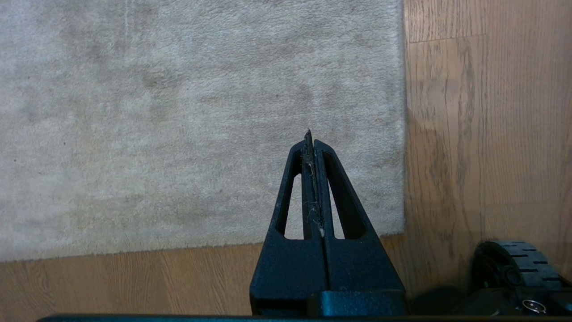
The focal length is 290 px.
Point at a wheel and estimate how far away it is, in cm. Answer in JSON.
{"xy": [511, 265], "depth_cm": 44.4}
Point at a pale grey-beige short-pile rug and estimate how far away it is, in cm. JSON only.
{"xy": [166, 94], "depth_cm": 52.1}
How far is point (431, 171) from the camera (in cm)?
52.1
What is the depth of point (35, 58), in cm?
52.6
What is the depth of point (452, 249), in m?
0.544
